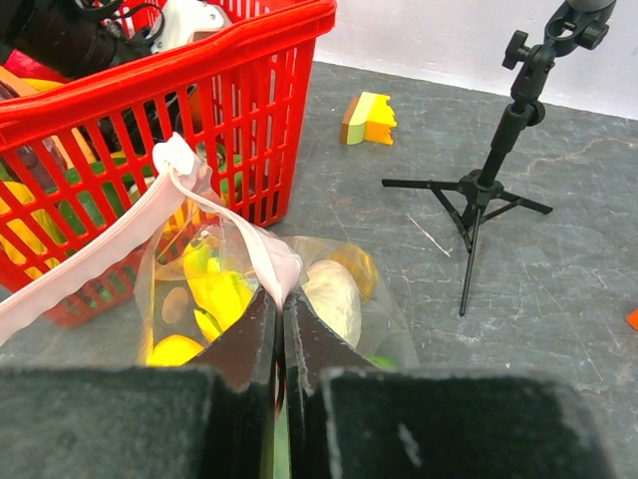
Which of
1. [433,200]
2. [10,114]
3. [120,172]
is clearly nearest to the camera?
[10,114]

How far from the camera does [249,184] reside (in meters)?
0.398

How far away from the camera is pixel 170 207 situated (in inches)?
6.42

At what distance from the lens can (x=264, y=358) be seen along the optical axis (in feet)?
0.268

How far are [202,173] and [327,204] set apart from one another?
0.346 metres

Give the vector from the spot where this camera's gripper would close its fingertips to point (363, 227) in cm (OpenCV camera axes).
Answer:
(6.2, -3.1, 33.5)

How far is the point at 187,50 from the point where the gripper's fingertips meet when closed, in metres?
0.172

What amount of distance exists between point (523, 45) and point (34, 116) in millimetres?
337

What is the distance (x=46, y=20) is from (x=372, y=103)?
1.287 feet

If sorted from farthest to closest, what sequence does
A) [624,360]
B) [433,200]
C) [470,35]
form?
[470,35] > [433,200] > [624,360]

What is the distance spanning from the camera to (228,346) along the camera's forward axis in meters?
0.087

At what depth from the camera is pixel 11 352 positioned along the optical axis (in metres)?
0.361

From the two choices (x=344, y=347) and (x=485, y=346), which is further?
(x=485, y=346)

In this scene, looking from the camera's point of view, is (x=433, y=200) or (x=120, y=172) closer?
(x=120, y=172)

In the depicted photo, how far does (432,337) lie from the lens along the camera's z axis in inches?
15.80

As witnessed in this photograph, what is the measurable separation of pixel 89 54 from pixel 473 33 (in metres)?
0.530

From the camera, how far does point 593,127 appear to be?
24.26 inches

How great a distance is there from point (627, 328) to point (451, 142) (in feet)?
0.956

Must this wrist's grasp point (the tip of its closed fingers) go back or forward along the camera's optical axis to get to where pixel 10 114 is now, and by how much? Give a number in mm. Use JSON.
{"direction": "forward", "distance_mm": 56}

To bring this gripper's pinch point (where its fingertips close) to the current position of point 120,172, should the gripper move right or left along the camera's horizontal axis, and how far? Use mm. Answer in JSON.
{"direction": "left", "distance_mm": 118}

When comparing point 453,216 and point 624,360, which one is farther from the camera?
point 453,216

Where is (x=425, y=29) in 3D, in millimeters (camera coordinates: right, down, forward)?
(157, -313, 655)

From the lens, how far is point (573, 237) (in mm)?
486

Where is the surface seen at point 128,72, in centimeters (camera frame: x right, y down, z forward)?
(-10.5, -9.2, 22.9)

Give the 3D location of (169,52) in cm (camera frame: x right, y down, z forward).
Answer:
(-8.6, -10.8, 24.1)

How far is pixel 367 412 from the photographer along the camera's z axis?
0.032m

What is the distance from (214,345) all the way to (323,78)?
0.651 m
